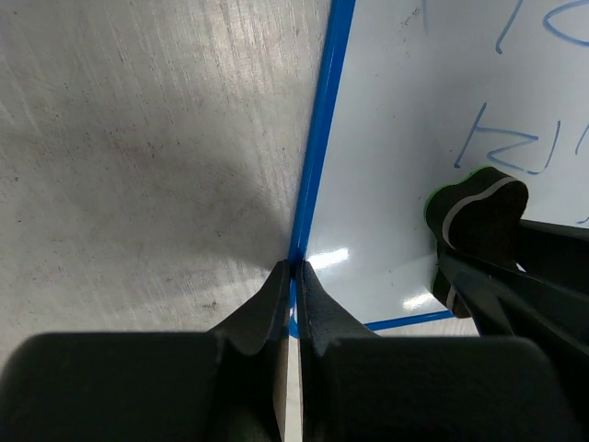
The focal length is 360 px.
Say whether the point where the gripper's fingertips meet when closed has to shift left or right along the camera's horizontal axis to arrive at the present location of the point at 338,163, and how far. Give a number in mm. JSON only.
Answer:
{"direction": "right", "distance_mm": 21}

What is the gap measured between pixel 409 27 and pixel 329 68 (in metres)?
0.030

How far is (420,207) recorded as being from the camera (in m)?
0.151

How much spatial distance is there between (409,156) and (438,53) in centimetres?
3.6

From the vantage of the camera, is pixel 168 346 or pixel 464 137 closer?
pixel 168 346

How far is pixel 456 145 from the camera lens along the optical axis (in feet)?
0.457

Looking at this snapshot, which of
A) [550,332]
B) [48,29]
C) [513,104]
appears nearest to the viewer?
[48,29]

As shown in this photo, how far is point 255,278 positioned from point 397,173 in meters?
0.070

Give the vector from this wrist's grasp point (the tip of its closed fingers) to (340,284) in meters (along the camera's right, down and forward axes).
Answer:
(0.027, 0.007, 0.012)

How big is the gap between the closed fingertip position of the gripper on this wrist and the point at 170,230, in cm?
4.7

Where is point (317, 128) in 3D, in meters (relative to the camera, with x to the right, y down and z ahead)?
(0.011, -0.034, 0.122)

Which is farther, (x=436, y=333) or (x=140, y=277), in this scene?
(x=436, y=333)

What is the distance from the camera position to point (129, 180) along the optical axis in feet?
0.372

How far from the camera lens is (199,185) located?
12.1cm

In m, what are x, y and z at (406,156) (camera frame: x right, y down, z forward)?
(0.047, -0.028, 0.136)

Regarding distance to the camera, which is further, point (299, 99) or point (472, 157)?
point (472, 157)

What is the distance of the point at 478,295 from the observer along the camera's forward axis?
0.490 ft

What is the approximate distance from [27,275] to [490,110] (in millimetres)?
176

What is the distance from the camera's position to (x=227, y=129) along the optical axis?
114mm

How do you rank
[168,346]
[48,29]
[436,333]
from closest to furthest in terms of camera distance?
[168,346], [48,29], [436,333]

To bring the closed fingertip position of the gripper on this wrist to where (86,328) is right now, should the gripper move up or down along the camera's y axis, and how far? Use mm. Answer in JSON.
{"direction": "down", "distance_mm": 20}

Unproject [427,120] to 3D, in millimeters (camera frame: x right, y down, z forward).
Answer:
(53, -40, 131)

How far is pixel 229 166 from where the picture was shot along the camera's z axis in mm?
120

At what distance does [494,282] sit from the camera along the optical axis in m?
0.138

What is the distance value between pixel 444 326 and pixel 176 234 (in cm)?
15.9

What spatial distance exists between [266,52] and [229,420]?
3.88 inches

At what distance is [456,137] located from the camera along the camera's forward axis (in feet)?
0.451
